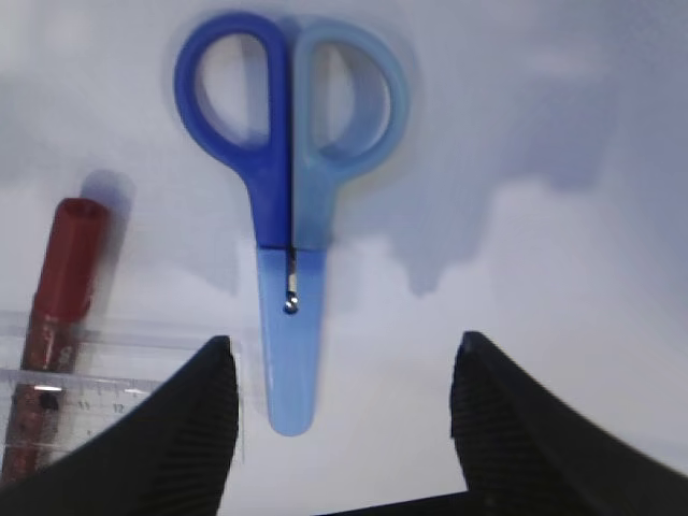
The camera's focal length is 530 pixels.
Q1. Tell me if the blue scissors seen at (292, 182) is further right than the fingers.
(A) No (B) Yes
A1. (A) No

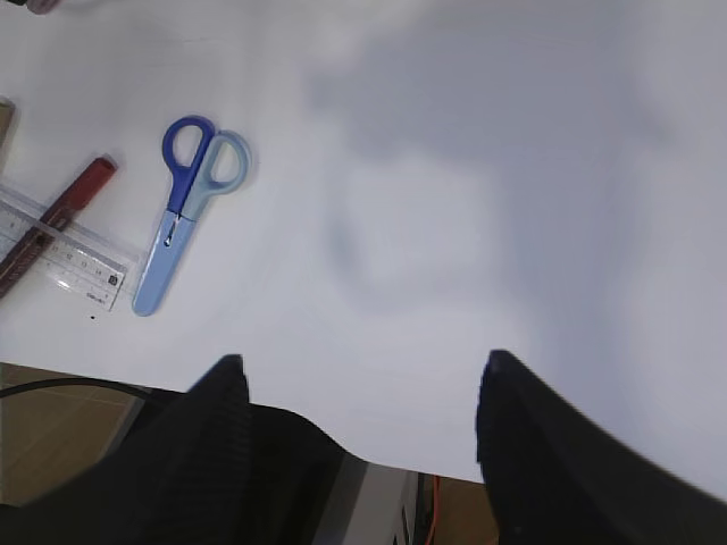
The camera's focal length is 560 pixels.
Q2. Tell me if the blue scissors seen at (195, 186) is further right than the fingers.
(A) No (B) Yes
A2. (A) No

